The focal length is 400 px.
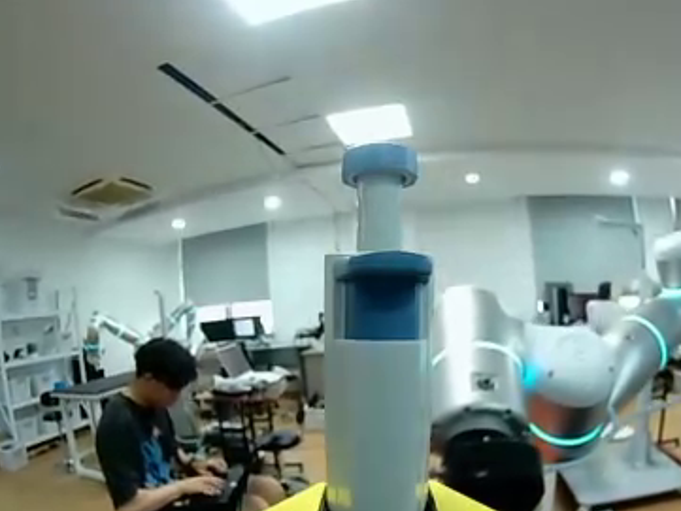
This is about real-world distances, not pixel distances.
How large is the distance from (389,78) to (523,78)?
902mm

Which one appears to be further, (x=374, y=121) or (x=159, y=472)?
(x=374, y=121)

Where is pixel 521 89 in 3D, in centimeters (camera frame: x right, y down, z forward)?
(123.4, -124.9, 249.3)

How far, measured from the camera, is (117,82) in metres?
1.971

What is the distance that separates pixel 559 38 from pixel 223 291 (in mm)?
5331

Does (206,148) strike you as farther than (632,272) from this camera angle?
No

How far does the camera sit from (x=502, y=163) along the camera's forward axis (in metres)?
3.811

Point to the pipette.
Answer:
(374,432)

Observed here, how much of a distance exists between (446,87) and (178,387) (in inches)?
96.33

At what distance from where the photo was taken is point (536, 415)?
35.7cm

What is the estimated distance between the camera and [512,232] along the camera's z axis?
198.92 inches

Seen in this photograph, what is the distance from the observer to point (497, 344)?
0.352 m

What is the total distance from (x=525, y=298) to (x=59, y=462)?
18.966 feet

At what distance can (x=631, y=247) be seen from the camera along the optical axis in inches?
181.64

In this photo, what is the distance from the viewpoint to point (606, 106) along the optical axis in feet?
8.275

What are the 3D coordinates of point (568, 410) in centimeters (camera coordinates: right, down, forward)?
(23.1, 14.8, 33.4)

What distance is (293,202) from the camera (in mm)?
4963

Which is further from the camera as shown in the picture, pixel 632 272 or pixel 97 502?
pixel 632 272
